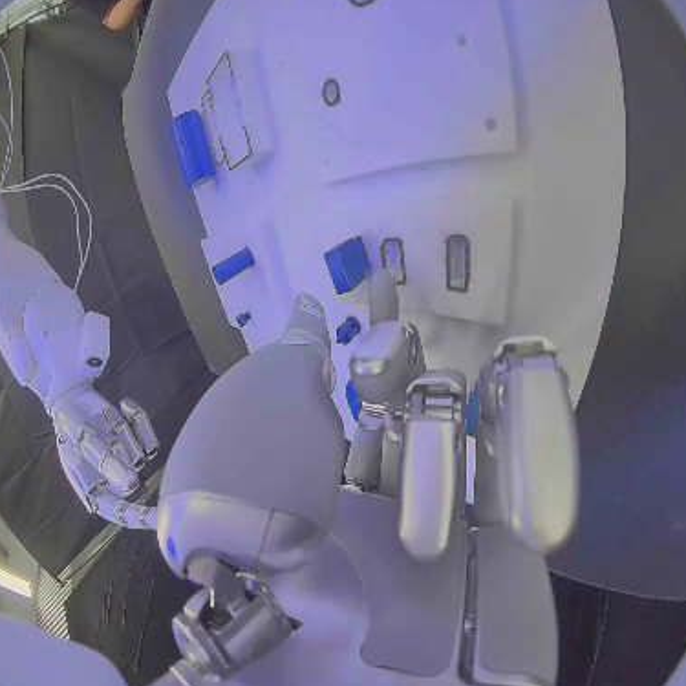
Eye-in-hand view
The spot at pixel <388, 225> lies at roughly 0.130 metres from the camera.
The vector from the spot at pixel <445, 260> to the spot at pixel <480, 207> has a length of 0.028 metres.
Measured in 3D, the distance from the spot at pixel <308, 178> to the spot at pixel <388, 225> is 0.065 metres.
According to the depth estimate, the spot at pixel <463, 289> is 0.117 metres from the camera.
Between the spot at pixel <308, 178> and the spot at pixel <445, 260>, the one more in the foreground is the spot at pixel <445, 260>.
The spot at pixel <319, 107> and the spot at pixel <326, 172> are 0.032 metres apart.
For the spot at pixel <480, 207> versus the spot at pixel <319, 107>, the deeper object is the spot at pixel <319, 107>.
